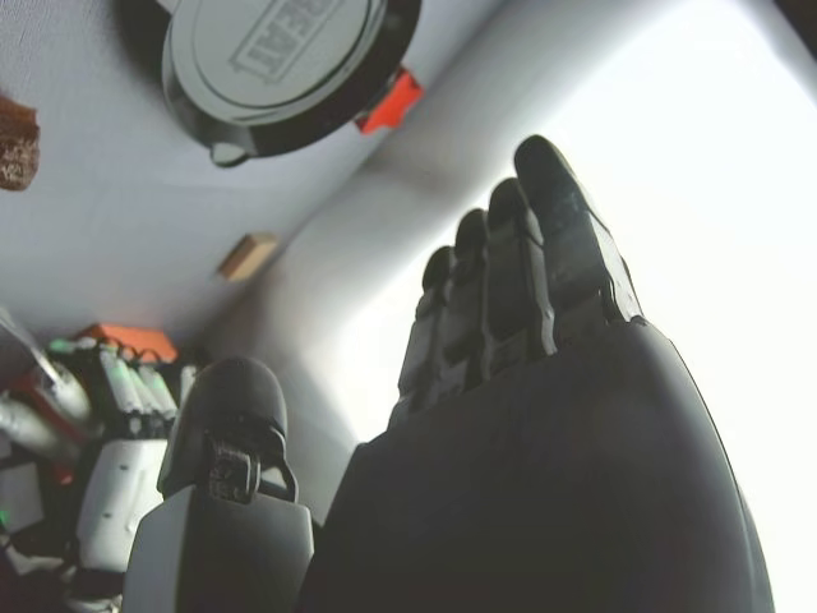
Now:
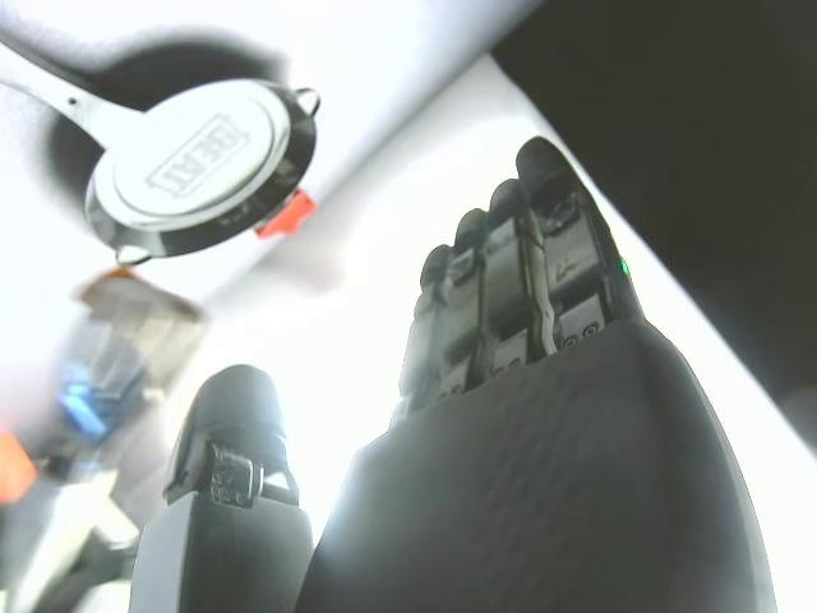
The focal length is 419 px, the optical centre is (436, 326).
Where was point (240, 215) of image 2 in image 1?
[338, 105]
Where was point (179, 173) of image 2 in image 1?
[266, 50]
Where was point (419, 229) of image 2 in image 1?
[543, 117]
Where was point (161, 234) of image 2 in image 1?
[252, 129]
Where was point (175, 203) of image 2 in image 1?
[267, 92]
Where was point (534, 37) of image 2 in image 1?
out of view
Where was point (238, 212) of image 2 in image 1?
[335, 102]
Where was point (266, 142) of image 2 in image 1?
[361, 7]
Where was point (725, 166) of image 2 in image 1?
out of view
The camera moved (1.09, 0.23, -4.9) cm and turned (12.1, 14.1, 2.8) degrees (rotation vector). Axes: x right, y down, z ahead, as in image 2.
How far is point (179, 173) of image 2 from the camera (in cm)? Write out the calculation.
In image 1: (266, 50)
Lens distortion: small
Corrected for the turn = (266, 50) rotated by (-12.1, -14.1, -2.8) degrees = (146, 146)
Parallax in x = 146 − 179 = -33 px
Pixels from centre = 146 − 436 = -290 px
Depth = (focal length × move right − pixels from centre × move ahead) ÷ parallax = (419 × 1.09 − (-290) × (-4.9)) ÷ (-33) = (456.71 − 1421) ÷ (-33) = -964.29 ÷ (-33) = 29.2 cm
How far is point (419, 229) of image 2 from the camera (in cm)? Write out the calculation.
In image 1: (543, 117)
Lens distortion: small
Corrected for the turn = (543, 117) rotated by (-12.1, -14.1, -2.8) degrees = (426, 221)
Parallax in y = 221 − 229 = -8 px, too small to triangulate
Estimated depth ≈ 55.2 cm
